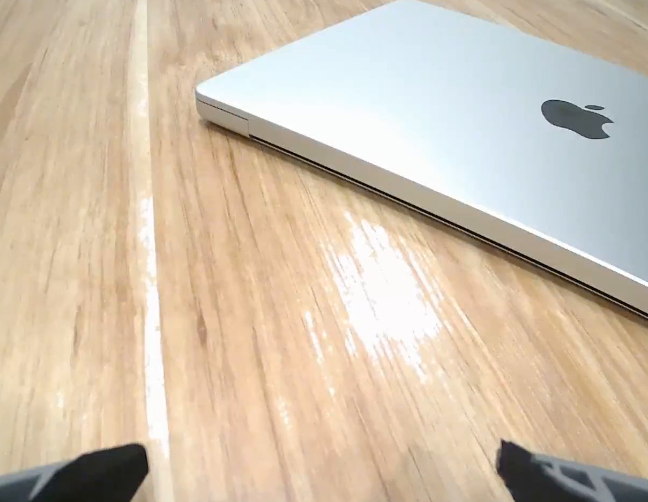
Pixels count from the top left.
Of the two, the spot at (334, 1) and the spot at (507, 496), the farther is the spot at (334, 1).
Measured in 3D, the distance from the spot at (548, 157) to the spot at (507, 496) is 152 millimeters.
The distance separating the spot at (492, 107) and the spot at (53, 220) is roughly 205 millimeters.
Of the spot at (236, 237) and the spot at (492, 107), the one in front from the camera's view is the spot at (236, 237).
